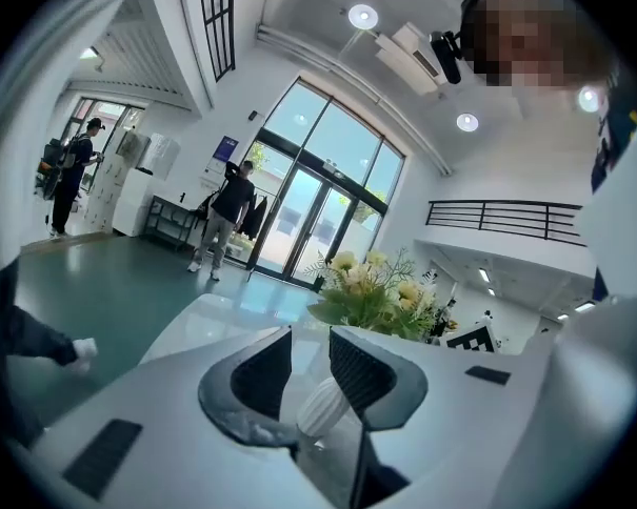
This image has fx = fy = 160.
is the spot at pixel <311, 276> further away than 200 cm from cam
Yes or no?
Yes
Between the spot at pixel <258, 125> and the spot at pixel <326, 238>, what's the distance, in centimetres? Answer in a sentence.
A string stretched from the spot at pixel <258, 125> to the spot at pixel <326, 238> would measure 269.9 cm.
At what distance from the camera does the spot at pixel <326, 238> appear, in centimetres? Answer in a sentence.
The distance from the camera to the spot at pixel <326, 238> is 360.0 cm.
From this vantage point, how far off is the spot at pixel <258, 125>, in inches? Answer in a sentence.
Measured from the camera, the spot at pixel <258, 125> is 90.8 in away.
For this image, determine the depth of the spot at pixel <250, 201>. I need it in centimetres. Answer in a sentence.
The camera sees the spot at pixel <250, 201> at a depth of 217.2 cm.
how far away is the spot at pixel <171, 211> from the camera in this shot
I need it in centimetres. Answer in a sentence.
The spot at pixel <171, 211> sits 194.1 cm from the camera.
